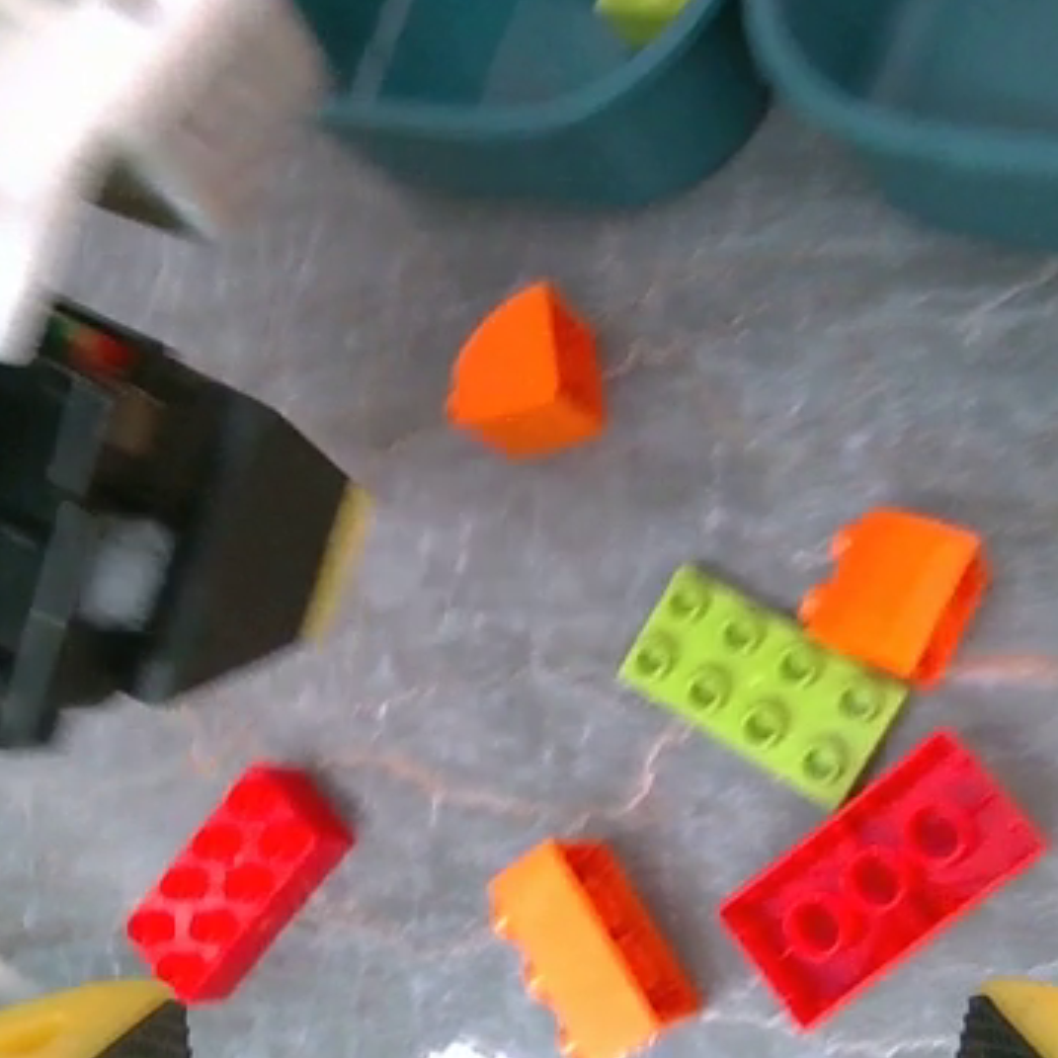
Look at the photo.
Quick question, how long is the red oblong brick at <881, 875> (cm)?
Around 6.4 cm, longest side.
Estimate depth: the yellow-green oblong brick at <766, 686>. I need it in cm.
It's roughly 27.2 cm from the lens.
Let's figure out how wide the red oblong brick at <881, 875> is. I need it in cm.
It measures about 3.0 cm.
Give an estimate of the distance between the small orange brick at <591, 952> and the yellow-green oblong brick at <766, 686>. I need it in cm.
approx 7.3 cm
